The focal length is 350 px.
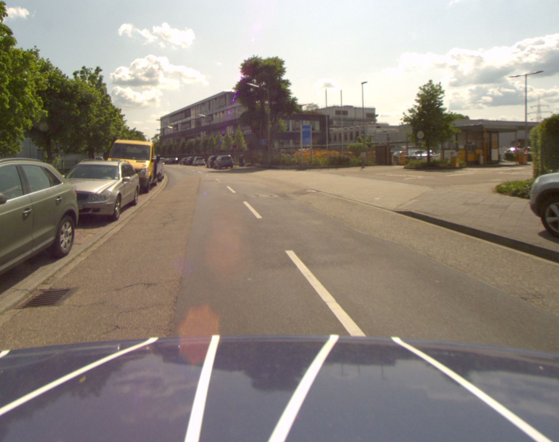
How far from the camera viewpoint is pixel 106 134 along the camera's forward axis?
23.8 m

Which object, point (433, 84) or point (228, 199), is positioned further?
point (433, 84)

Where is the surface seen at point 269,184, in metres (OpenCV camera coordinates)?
(-0.66, -2.07, 19.83)

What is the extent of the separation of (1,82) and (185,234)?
9538 millimetres

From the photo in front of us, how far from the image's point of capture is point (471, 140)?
1276 inches

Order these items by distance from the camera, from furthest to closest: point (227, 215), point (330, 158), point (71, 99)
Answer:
point (330, 158) → point (71, 99) → point (227, 215)

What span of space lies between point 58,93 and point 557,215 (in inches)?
901

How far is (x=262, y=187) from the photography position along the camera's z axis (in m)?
18.1

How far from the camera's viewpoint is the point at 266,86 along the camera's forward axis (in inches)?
1513

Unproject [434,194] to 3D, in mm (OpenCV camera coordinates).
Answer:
(5431, -1082, 13955)

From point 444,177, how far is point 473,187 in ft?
18.8

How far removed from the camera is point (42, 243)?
4503mm

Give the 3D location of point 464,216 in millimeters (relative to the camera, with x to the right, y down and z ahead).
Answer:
(4087, -197, 9036)

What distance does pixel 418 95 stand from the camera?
2972 centimetres

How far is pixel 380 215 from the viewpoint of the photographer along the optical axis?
399 inches

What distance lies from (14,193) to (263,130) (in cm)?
4043

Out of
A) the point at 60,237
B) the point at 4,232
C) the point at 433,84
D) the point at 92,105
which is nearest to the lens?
the point at 4,232

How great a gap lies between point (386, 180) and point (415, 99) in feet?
45.4

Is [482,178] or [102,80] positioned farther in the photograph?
[102,80]

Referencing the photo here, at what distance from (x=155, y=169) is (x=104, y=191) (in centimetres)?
845

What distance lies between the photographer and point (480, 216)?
912 cm

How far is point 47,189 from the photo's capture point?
15.8ft

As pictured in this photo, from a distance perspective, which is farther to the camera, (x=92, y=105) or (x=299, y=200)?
(x=92, y=105)
